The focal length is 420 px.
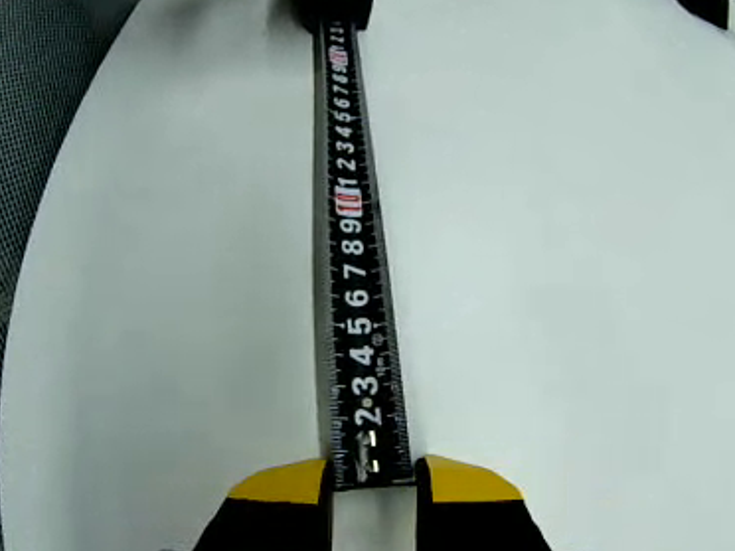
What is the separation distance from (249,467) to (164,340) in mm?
56

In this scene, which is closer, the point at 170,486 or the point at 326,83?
the point at 170,486

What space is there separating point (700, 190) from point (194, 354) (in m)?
0.270

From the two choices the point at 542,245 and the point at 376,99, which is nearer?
the point at 542,245

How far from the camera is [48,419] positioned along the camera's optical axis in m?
0.125

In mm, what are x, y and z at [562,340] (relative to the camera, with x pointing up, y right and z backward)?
(-26, 74, -147)

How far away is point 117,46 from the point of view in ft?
0.729

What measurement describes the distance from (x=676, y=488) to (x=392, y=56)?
0.844 feet

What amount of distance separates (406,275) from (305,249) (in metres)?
0.040

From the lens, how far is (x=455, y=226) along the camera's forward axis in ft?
0.544

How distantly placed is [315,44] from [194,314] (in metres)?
0.166

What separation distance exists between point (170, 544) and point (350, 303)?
4.29 inches

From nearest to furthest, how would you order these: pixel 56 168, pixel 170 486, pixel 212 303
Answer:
pixel 170 486
pixel 212 303
pixel 56 168

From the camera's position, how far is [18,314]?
14.2 centimetres

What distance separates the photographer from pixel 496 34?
22.8 centimetres

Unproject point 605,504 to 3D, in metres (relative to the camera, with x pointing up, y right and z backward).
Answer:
(-0.087, 0.087, -0.120)

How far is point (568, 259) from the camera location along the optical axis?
161 mm

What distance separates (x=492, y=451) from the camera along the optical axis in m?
0.130

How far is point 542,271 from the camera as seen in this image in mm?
159

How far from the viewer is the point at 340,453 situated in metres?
0.112

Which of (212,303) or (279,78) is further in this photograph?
(279,78)

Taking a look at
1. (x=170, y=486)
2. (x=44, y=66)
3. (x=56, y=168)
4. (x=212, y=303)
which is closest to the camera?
(x=170, y=486)

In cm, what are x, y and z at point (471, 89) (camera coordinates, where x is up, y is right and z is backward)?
(9.8, 5.5, -20.1)
